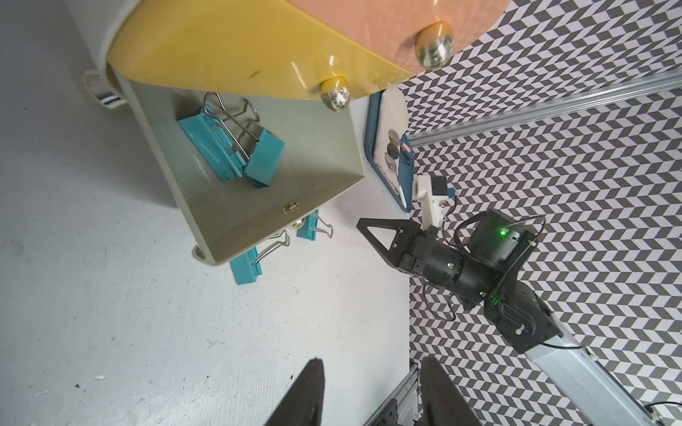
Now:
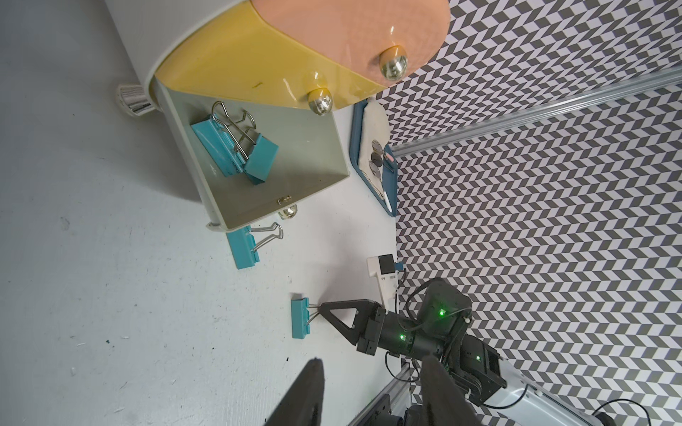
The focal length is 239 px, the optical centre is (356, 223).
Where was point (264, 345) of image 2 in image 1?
[266, 365]
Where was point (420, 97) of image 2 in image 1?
[443, 83]
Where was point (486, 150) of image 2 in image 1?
[510, 143]
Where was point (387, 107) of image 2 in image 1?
[406, 92]
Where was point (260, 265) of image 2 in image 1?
[263, 277]
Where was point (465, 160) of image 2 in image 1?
[488, 153]
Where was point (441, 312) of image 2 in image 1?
moved
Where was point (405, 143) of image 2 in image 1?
[423, 133]
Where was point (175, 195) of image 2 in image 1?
[162, 203]
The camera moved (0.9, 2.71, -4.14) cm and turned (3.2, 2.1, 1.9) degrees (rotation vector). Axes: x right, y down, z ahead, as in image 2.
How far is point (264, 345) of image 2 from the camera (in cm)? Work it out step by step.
In image 1: (266, 365)
Lens distortion: small, but non-square pixels can throw off triangulation
Depth ≈ 30.9 cm
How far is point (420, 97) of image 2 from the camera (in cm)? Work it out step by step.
In image 1: (443, 83)
Lens distortion: small, but non-square pixels can throw off triangulation
Depth ≈ 68.5 cm
